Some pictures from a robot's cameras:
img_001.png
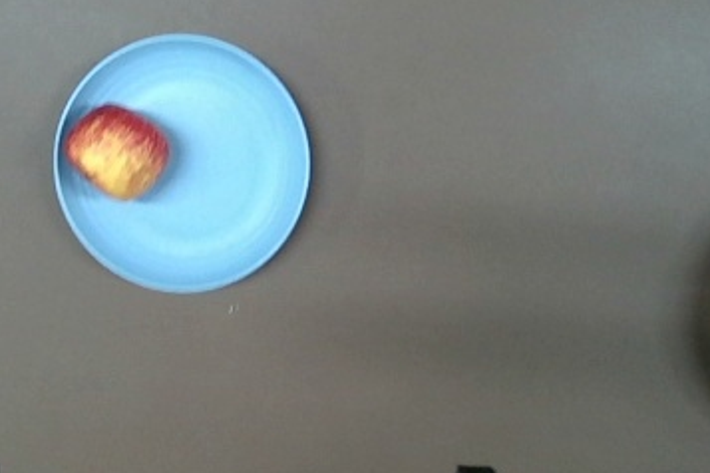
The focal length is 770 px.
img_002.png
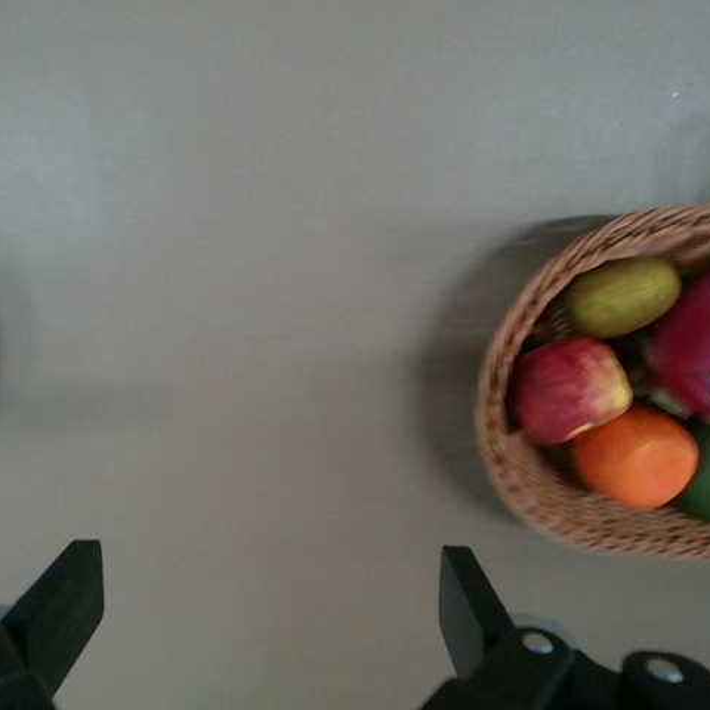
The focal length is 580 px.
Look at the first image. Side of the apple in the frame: left.
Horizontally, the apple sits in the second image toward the right.
